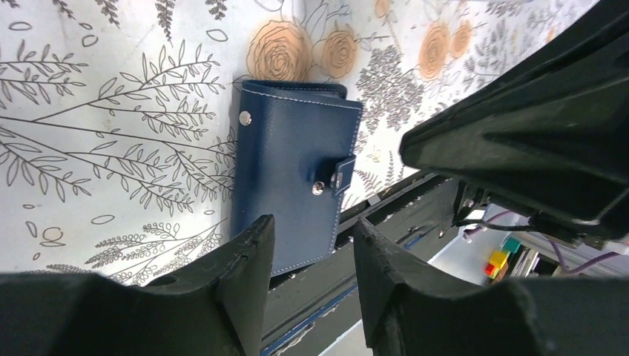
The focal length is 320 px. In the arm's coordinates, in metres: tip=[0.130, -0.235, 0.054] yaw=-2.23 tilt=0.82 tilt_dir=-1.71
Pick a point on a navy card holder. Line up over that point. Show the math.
Navy card holder: pixel (297, 119)
Spot straight below the gripper: (275, 197)
Error right in the picture ≈ 0.015 m
Error up in the picture ≈ 0.039 m
Picture right, in the arm's axes = (cos(yaw), sin(yaw)) = (cos(-2.23), sin(-2.23)) = (-0.612, -0.790)
Picture up, in the arm's axes = (-sin(yaw), cos(yaw)) = (0.790, -0.612)
Move = error right * picture right + error up * picture up = 0.015 * (-0.612, -0.790) + 0.039 * (0.790, -0.612) = (0.022, -0.036) m
Target = tip + move = (0.130, -0.235) + (0.022, -0.036) = (0.152, -0.271) m
Distance to move = sqrt(0.022^2 + (-0.036)^2) = 0.042 m
Lined up before moving (within 0.02 m)? 0.042 >= 0.02, so no
